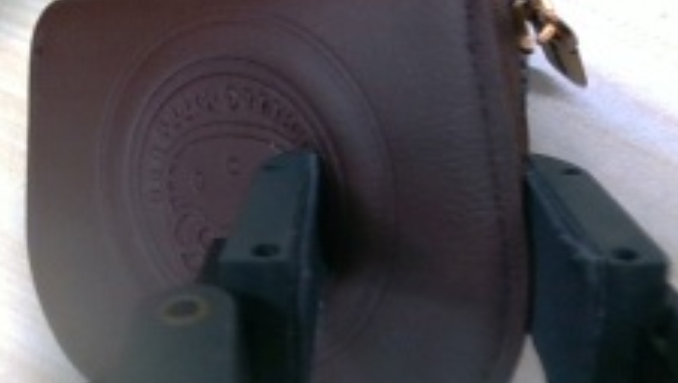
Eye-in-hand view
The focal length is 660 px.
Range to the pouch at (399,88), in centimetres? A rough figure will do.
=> The pouch at (399,88) is at a depth of 9 cm.
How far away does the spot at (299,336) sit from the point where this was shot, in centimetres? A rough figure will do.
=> Looking through the camera, the spot at (299,336) is about 8 cm away.
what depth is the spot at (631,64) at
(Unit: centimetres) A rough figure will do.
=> The spot at (631,64) appears at a camera distance of 13 cm.
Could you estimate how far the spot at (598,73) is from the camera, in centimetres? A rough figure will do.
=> The spot at (598,73) sits 14 cm from the camera.
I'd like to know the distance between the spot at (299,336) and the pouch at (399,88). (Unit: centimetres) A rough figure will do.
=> In the real scene, the spot at (299,336) and the pouch at (399,88) are separated by 4 cm, point to point.
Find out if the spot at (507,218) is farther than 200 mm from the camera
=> No.
